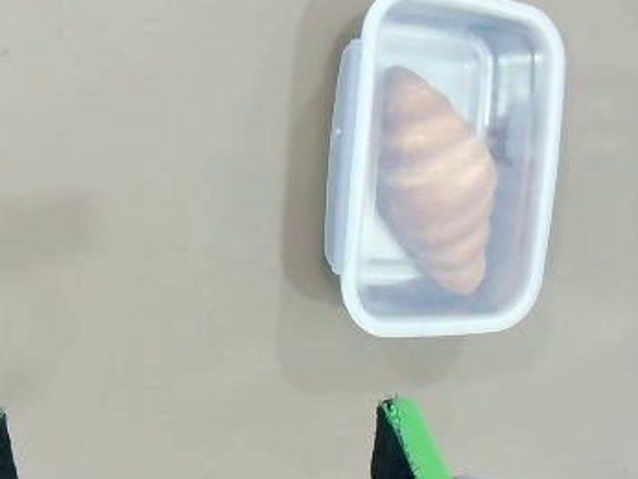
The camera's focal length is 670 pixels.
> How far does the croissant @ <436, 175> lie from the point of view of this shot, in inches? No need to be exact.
17 in.
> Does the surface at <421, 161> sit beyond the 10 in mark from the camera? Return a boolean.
True
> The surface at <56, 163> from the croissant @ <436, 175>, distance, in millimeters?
236 mm.
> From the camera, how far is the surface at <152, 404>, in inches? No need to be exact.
16 in.
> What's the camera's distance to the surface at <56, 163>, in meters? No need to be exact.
0.35 m.
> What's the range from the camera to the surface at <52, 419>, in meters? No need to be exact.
0.38 m.
